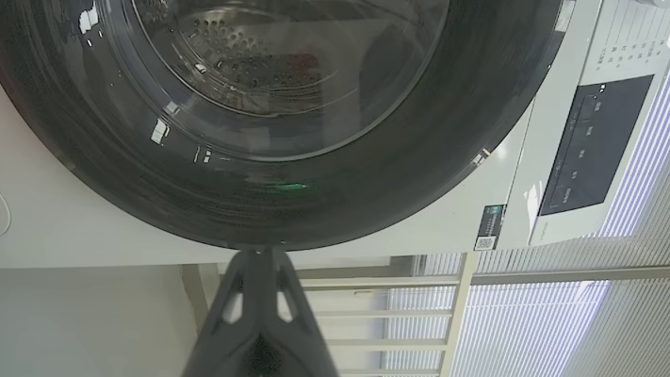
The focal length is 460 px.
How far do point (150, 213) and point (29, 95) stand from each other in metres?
0.148

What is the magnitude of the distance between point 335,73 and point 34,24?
0.843 ft

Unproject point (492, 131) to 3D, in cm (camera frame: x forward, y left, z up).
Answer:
(41.2, -13.0, 4.7)

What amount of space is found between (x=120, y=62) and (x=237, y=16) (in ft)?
0.379

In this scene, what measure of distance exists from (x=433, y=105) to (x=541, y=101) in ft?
0.346

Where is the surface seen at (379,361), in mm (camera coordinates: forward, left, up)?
(1853, -168, -676)

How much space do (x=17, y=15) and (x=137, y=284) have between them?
961 millimetres

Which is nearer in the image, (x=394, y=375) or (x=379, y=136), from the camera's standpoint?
(x=379, y=136)

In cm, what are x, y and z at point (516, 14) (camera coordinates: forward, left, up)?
(36.7, -13.4, 12.9)

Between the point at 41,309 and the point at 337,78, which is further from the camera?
the point at 41,309

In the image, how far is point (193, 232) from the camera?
437 mm

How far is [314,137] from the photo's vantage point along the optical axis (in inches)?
17.38

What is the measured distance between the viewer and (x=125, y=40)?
39.8 cm

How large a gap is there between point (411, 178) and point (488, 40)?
13.0 cm

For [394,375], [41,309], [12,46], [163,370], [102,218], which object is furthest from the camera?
[394,375]

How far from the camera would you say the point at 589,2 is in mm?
401

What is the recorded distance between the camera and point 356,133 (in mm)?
435

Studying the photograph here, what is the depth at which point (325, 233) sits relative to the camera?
0.452 meters

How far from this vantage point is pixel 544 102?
448mm

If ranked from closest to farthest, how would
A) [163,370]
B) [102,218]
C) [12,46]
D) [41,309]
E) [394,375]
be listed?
[12,46] < [102,218] < [41,309] < [163,370] < [394,375]

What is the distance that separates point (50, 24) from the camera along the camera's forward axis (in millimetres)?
334

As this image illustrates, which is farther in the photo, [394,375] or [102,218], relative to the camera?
[394,375]

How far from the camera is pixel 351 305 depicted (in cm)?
172.4
